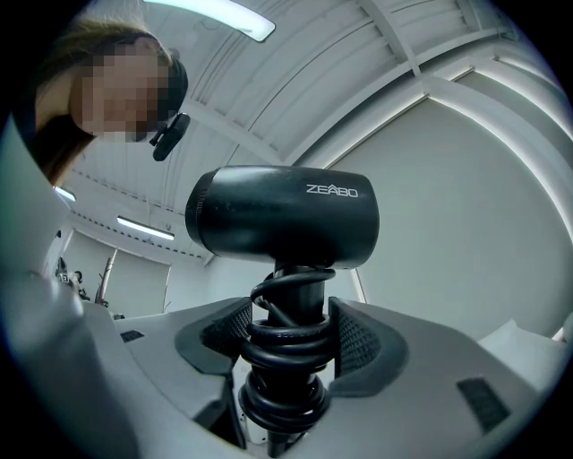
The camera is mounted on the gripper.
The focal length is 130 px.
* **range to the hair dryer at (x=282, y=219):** 0.084 m
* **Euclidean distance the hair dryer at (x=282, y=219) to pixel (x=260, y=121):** 1.941 m
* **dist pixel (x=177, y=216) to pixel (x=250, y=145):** 2.218 m
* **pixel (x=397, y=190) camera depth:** 0.913 m
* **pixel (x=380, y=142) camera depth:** 1.157 m
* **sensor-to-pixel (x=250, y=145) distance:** 1.416 m
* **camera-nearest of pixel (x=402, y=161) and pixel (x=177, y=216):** pixel (x=402, y=161)
